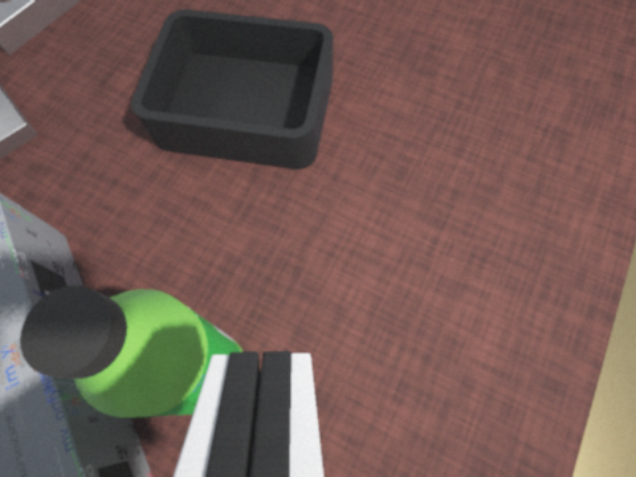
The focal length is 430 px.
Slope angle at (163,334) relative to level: 67°
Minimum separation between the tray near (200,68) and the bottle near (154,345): 14.5 centimetres
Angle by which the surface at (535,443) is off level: 0°
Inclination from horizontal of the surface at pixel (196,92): 0°
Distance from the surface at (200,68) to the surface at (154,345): 31.7 centimetres
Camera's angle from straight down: 22°
